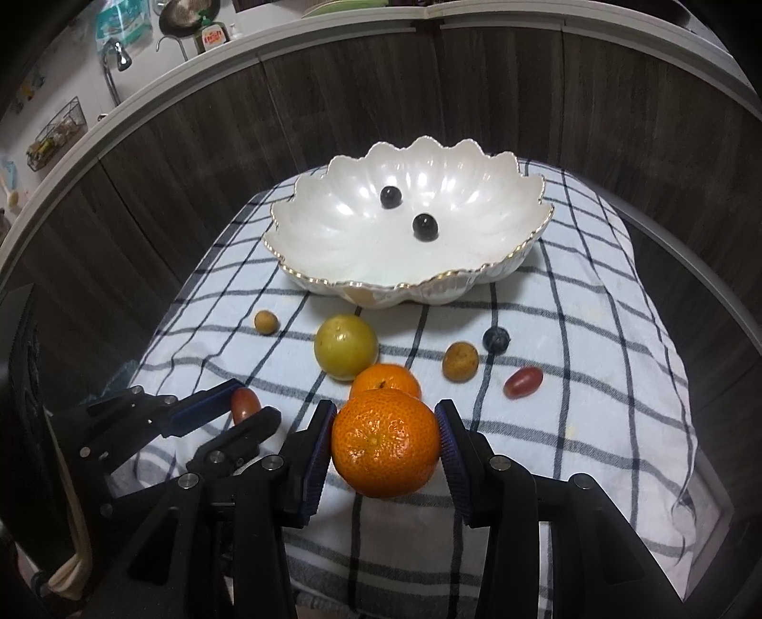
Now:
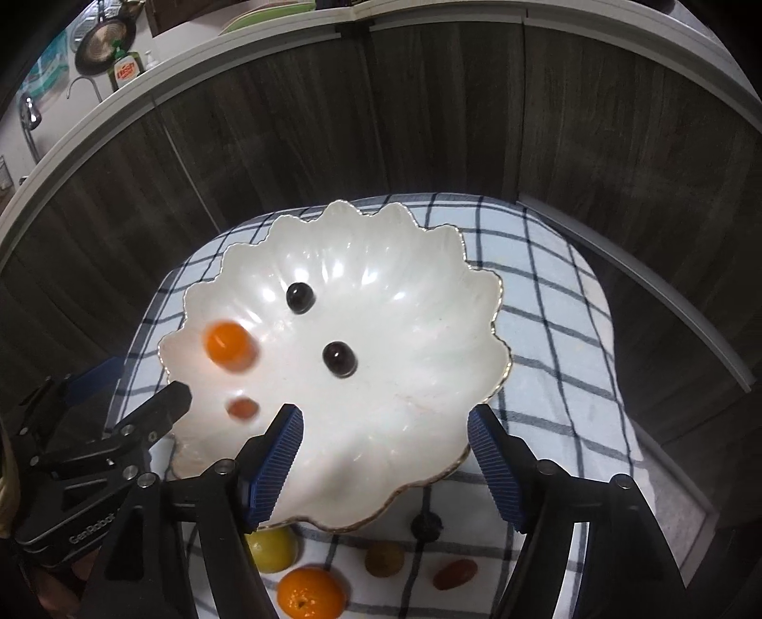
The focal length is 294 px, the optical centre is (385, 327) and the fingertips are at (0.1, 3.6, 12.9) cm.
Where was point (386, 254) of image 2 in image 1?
[460, 170]
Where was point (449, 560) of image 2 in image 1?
[518, 368]
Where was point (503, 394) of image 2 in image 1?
[549, 262]
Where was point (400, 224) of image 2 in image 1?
[472, 151]
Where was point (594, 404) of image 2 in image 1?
[620, 280]
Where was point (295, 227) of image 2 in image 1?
[388, 150]
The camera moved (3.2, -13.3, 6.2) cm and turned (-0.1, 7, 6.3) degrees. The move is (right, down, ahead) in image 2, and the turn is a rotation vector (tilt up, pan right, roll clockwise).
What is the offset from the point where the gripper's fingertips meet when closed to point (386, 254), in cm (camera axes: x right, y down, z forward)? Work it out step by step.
Same point in image 1: (460, 170)
Lens distortion: too large to triangulate
Depth by eye ≈ 27.1 cm
Right of the camera ≈ 0.1 cm
Down from the camera ≈ -6.9 cm
From the fingertips = (right, down, depth) − fingertips = (0.1, -6.9, 27.1) − (0.1, 3.6, 12.9) = (0.0, -10.5, 14.2) cm
Between the fingers? no
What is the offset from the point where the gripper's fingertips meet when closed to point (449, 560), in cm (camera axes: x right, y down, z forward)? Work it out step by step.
Same point in image 1: (518, 368)
Lens distortion: too large to triangulate
Depth by eye ≈ 14.8 cm
Right of the camera ≈ 4.3 cm
Down from the camera ≈ 15.7 cm
From the fingertips = (right, down, depth) − fingertips = (4.3, 15.7, 14.8) − (0.1, 3.6, 12.9) = (4.2, 12.1, 1.9) cm
Between the fingers? no
